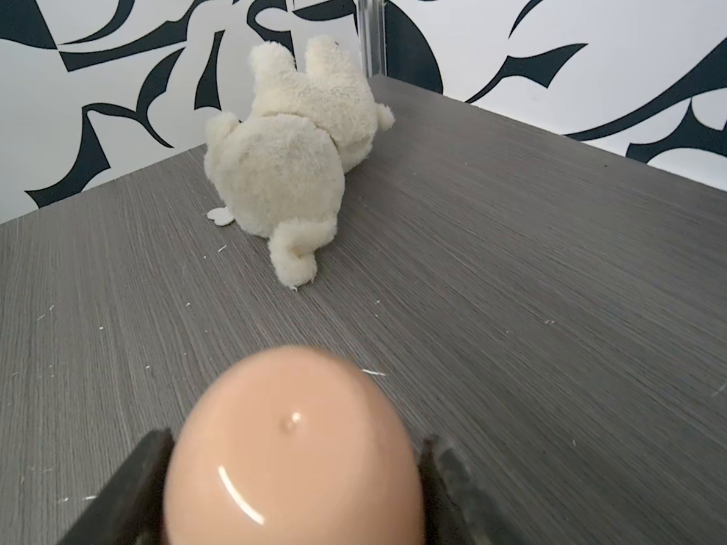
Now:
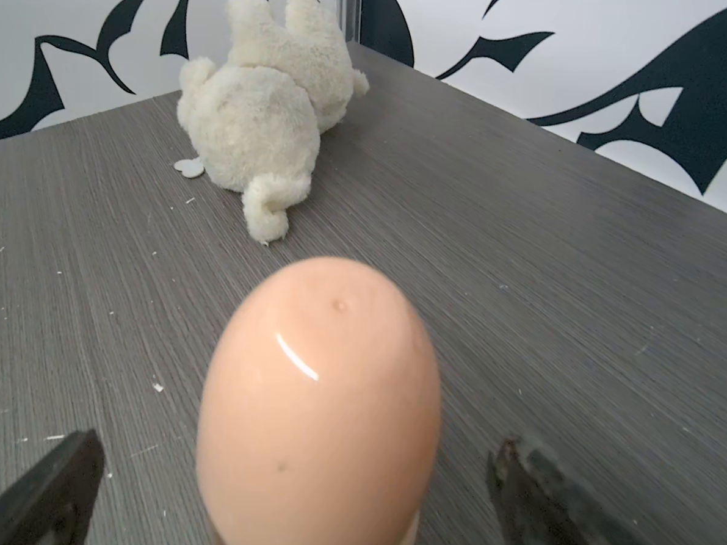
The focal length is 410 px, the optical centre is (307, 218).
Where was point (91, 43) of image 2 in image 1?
[131, 106]
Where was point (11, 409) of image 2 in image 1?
[55, 468]
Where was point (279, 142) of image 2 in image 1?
[301, 187]
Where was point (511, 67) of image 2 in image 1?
[544, 83]
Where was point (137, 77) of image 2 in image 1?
[174, 132]
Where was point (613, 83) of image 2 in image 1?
[660, 88]
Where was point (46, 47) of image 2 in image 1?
[91, 114]
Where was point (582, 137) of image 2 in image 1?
[631, 148]
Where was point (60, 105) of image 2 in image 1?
[106, 165]
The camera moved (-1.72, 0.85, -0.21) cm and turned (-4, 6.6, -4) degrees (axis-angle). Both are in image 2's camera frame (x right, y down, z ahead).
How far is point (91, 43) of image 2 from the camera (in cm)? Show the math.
Match in image 1: (131, 106)
Lens distortion: small, but non-square pixels can throw off triangulation
Estimated depth ≈ 56.0 cm
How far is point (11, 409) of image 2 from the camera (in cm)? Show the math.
Match in image 1: (55, 468)
Lens distortion: small, but non-square pixels can throw off triangulation
Estimated depth ≈ 24.1 cm
